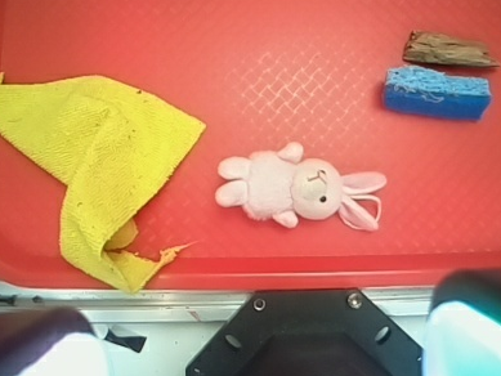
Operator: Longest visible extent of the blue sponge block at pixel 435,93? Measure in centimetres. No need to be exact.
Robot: Probably 7 centimetres.
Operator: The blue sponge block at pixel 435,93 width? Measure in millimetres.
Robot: I'd estimate 29 millimetres.
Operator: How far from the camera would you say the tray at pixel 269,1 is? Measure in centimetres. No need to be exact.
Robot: The depth is 29 centimetres.
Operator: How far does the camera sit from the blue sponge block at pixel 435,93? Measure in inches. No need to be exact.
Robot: Its depth is about 11 inches.
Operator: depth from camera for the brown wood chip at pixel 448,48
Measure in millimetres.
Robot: I'd estimate 287 millimetres.
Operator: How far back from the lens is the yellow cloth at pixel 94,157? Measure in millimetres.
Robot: That's 263 millimetres.
